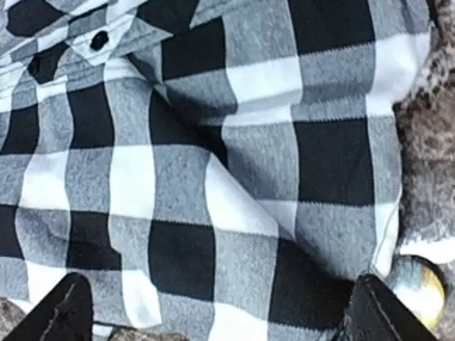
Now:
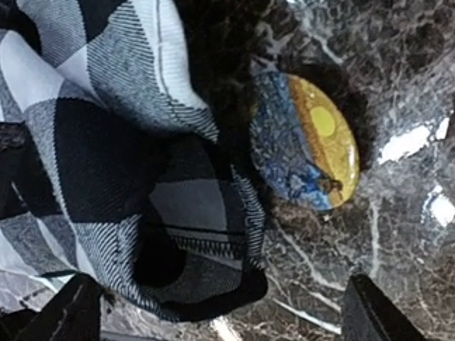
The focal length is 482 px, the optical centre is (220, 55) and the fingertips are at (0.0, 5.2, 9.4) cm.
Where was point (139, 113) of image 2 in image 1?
[335, 265]
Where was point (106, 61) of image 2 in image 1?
[319, 223]
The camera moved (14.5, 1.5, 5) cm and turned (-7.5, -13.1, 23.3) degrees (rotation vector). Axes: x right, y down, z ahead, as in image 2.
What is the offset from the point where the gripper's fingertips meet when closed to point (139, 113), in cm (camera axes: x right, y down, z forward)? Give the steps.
Same point in image 1: (335, 265)
Lens distortion: large, but it has little effect on this depth
Corrected for the turn = (335, 265) rotated by (7.5, 13.1, -23.3) degrees = (519, 124)
Disparity in x = 519 − 139 = 380 px
Pixels from centre = 519 − 220 = 299 px
Depth = (focal length × move right − pixels from centre × move ahead) ÷ disparity = (482 × 14.5 − 299 × 5) ÷ 380 = (6989 − 1495) ÷ 380 = 5494 ÷ 380 = 14.5 cm
Right of the camera = (x − centre x) × depth ÷ focal length = (139 − 220) × 14.5 ÷ 482 = -2.4 cm
Down from the camera = (y − centre y) × depth ÷ focal length = (113 − 55) × 14.5 ÷ 482 = 1.7 cm
Offset = (right, down, depth) − fingertips = (-2.4, 1.7, 14.5) − (0.0, 5.2, 9.4) = (-2.4, -3.5, 5.1) cm
Between the fingers? no
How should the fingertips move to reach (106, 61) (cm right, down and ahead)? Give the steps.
Same point in image 1: (319, 223)
Lens distortion: large, but it has little effect on this depth
Corrected for the turn = (319, 223) rotated by (7.5, 13.1, -23.3) degrees = (485, 90)
Disparity in x = 485 − 106 = 379 px
Pixels from centre = 485 − 220 = 265 px
Depth = (focal length × move right − pixels from centre × move ahead) ÷ disparity = (482 × 14.5 − 265 × 5) ÷ 379 = (6989 − 1325) ÷ 379 = 5664 ÷ 379 = 14.9 cm
Right of the camera = (x − centre x) × depth ÷ focal length = (106 − 220) × 14.9 ÷ 482 = -3.5 cm
Down from the camera = (y − centre y) × depth ÷ focal length = (61 − 55) × 14.9 ÷ 482 = 0.2 cm
Offset = (right, down, depth) − fingertips = (-3.5, 0.2, 14.9) − (0.0, 5.2, 9.4) = (-3.5, -5.0, 5.5) cm
Between the fingers? no
